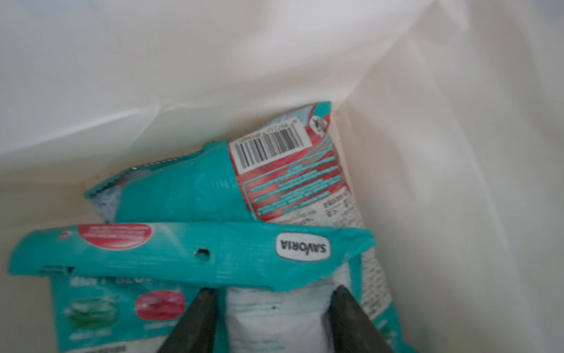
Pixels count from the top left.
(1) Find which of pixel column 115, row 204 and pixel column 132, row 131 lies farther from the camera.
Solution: Pixel column 115, row 204
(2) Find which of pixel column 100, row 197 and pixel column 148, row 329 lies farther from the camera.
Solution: Pixel column 100, row 197
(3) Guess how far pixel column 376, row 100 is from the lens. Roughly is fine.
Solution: Approx. 0.09 m
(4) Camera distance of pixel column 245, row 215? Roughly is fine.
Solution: Approx. 0.09 m
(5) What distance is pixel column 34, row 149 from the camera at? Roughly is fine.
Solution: Approx. 0.07 m
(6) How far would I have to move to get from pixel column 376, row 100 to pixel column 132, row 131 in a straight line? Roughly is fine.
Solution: Approx. 0.09 m
